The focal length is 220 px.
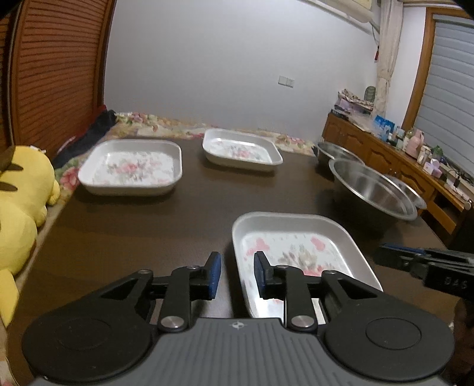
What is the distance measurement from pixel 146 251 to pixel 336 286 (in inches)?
6.78

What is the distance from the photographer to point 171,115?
197.6 centimetres

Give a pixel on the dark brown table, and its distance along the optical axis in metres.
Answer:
[142, 225], 0.219 metres

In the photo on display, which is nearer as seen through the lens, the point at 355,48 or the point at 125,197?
the point at 125,197

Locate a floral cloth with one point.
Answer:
(166,124)

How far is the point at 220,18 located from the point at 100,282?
7.308 ft

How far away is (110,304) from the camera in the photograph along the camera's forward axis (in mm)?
64

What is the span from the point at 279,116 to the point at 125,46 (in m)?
1.749

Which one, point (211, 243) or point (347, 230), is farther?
point (347, 230)

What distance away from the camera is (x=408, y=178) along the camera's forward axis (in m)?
1.183

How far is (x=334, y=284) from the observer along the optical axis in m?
0.080

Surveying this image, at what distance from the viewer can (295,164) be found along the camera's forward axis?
1.495ft

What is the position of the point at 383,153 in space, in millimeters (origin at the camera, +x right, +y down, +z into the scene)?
(1114, -416, 1424)

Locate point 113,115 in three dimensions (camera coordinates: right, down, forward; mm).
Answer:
(-731, -529, 1038)

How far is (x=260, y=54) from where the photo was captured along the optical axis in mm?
1744

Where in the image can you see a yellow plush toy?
(23, 202)

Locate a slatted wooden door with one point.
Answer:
[56, 77]

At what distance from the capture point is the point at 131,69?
5.311ft

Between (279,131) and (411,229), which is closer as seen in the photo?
(411,229)

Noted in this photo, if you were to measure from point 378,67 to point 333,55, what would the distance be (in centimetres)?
50.3

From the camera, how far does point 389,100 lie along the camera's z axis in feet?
5.517

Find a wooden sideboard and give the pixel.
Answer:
(382, 154)
